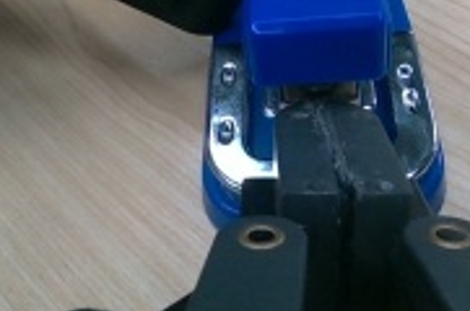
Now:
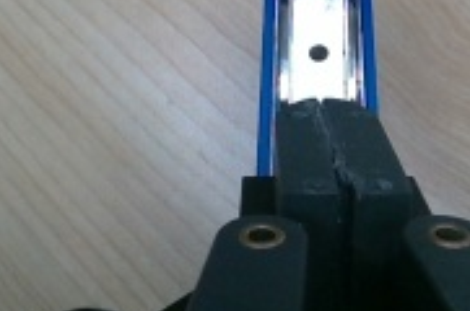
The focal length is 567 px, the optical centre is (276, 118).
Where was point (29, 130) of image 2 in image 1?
out of view
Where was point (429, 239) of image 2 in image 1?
on the gripper
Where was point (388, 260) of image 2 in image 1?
on the gripper
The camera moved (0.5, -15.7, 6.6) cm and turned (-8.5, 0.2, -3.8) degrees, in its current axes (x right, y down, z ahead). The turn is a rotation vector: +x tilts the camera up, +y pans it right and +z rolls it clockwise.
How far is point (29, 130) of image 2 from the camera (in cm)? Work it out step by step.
In image 1: out of view, so can't triangulate
Depth by eye ≈ 16.0 cm
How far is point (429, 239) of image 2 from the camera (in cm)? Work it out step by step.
In image 1: it moves with the camera, so can't triangulate
Depth by eye ≈ 7.0 cm
